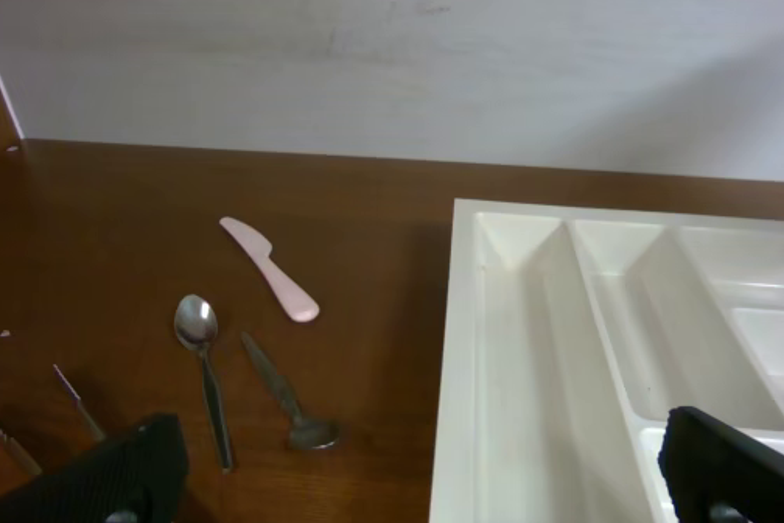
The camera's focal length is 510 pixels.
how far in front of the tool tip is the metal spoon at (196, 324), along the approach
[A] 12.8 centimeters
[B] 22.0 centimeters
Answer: [B] 22.0 centimeters
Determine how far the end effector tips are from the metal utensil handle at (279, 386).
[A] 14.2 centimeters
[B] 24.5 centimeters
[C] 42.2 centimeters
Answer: [B] 24.5 centimeters
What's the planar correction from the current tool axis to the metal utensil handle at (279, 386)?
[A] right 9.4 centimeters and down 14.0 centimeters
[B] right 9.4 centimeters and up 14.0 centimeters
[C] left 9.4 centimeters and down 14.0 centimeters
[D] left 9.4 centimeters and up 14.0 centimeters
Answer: [C] left 9.4 centimeters and down 14.0 centimeters
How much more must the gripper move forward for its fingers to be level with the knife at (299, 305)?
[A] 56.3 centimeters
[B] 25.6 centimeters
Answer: [B] 25.6 centimeters
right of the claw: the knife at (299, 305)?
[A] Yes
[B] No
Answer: [B] No
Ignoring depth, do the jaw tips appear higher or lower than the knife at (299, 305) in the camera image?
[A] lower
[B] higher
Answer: [A] lower
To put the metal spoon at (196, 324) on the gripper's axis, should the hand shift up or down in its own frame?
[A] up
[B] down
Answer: [B] down
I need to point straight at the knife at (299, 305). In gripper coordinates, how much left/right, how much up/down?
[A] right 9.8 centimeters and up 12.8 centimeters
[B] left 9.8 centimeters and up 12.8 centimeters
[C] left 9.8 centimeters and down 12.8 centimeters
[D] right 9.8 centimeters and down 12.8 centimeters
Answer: [C] left 9.8 centimeters and down 12.8 centimeters
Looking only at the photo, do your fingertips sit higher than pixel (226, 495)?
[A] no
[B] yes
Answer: [B] yes
